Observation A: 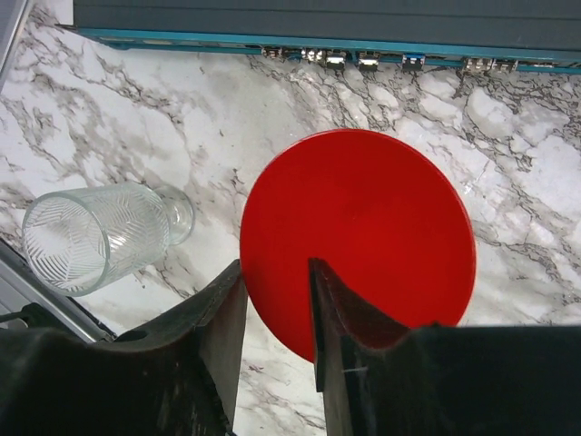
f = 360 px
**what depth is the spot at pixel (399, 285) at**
approx. 15 centimeters

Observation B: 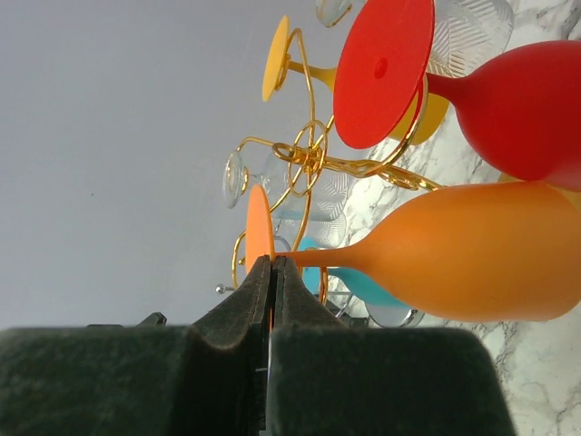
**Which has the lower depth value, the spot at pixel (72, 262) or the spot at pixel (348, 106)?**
the spot at pixel (348, 106)

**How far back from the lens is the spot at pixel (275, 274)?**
approx. 12 centimeters

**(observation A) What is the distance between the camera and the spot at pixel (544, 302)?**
approx. 27 centimeters

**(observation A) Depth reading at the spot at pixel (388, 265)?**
approx. 15 centimeters

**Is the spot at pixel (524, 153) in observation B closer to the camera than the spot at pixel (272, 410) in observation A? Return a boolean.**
true

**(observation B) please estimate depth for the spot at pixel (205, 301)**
approx. 90 centimeters

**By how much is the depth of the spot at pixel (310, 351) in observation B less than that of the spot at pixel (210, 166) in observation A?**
28 centimeters

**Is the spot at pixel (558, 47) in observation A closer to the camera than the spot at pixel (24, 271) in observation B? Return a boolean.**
true

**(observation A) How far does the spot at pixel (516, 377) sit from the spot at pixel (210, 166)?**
approx. 30 centimeters

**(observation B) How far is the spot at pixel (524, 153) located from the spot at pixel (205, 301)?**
approx. 83 centimeters

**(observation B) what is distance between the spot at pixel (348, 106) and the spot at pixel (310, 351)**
approx. 16 centimeters

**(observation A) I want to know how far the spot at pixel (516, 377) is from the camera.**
approx. 3 centimeters

